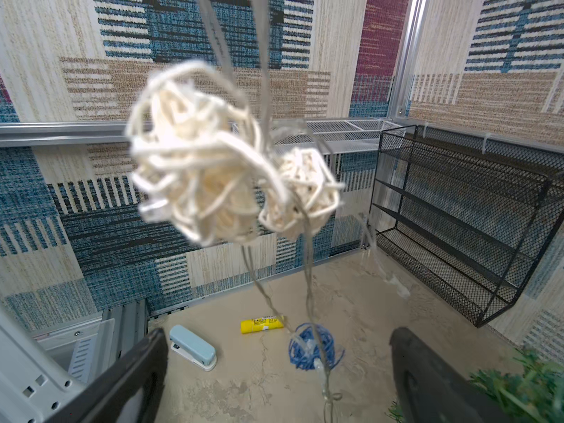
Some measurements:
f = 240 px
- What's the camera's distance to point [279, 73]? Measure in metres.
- Estimated at 0.528 metres.
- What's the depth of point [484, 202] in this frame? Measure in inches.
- Somewhere near 21.9 inches.
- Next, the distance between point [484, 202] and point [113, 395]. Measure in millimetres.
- About 717 millimetres, straight-line.
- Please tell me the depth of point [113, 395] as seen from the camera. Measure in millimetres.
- Estimated at 65 millimetres.
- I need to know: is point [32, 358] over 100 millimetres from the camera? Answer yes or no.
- yes
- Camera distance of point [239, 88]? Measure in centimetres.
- About 50.5 centimetres.
